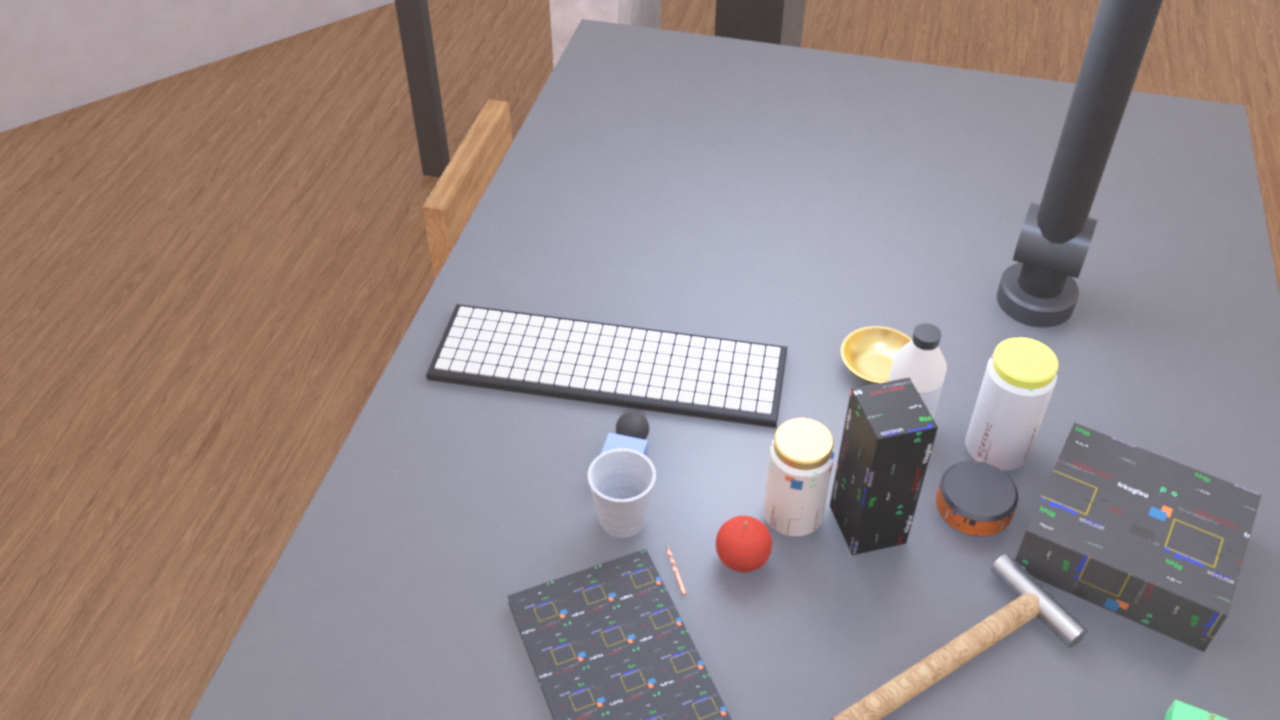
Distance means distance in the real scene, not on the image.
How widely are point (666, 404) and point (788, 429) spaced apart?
22.0 cm

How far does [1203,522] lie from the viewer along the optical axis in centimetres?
123.1

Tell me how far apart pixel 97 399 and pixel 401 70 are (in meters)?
1.37

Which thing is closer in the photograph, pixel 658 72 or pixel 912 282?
pixel 912 282

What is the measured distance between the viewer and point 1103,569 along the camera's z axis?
120.2cm

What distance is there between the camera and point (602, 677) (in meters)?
1.17

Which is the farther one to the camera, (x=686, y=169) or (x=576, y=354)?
(x=686, y=169)

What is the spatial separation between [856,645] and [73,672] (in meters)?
1.51

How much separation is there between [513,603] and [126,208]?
86.20 inches

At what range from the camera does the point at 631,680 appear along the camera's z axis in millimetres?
1166

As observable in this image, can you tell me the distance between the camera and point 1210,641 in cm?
118.7

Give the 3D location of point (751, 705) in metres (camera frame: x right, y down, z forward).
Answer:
(0.109, 0.339, 1.162)

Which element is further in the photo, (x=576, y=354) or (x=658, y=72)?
(x=658, y=72)

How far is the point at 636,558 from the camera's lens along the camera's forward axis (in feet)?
4.16

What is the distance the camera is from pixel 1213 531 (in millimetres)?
1223

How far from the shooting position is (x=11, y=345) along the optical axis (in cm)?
263.4

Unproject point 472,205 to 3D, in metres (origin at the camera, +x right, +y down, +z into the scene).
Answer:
(-0.332, -0.307, 2.350)
